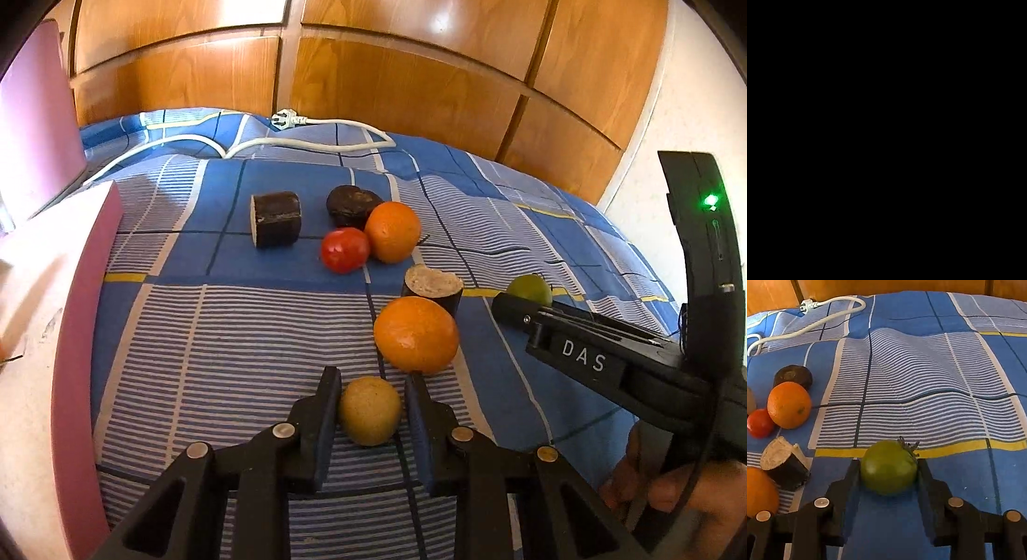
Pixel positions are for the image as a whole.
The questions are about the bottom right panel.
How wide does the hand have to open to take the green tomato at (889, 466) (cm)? Around 3.1 cm across.
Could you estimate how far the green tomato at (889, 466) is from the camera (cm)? The green tomato at (889, 466) sits about 9.7 cm away.
